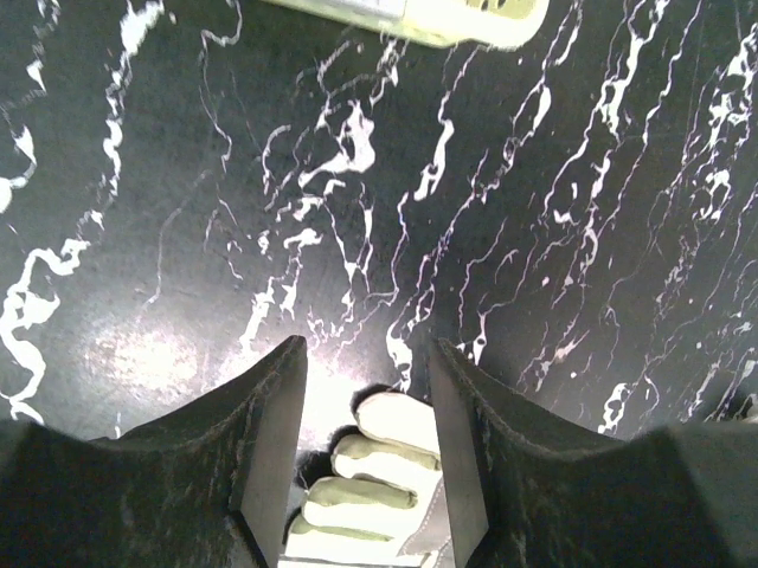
From the jaws, how far left or right is the glove seen at <377, 514>? In inches, please. -> 0.2 inches right.
